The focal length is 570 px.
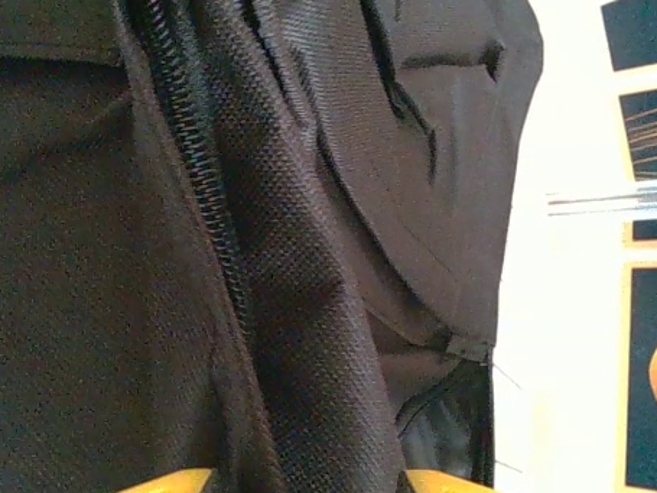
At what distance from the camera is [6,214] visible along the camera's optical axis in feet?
0.452

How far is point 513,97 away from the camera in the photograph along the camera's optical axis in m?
0.350

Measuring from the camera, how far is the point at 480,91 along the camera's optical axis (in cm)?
30.7

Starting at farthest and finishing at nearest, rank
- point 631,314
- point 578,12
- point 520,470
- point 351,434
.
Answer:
point 631,314
point 520,470
point 578,12
point 351,434

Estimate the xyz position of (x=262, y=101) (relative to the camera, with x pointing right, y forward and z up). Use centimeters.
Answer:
(-1.2, 10.6, 2.6)

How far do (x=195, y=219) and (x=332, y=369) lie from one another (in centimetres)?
3.8

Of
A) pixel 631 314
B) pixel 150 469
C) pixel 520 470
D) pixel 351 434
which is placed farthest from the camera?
pixel 631 314

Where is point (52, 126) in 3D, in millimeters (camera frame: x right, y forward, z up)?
(-69, 142, 30)

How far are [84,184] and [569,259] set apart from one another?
878mm

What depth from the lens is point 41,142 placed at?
0.462 feet

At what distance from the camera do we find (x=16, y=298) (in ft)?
0.440

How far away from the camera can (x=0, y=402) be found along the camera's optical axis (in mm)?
128

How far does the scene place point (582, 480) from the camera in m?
0.766

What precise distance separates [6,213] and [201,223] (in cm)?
6.6

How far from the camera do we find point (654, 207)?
861 mm

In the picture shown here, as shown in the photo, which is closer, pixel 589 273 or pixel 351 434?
pixel 351 434

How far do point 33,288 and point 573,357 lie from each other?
0.837 m

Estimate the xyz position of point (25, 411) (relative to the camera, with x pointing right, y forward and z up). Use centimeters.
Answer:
(-7.1, 12.8, -3.9)

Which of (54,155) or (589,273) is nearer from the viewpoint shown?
(54,155)

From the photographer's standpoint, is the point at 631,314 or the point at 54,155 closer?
the point at 54,155

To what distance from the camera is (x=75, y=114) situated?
0.470 feet

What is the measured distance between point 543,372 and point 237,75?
2.726 ft

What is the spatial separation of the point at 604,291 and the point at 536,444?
0.249 m
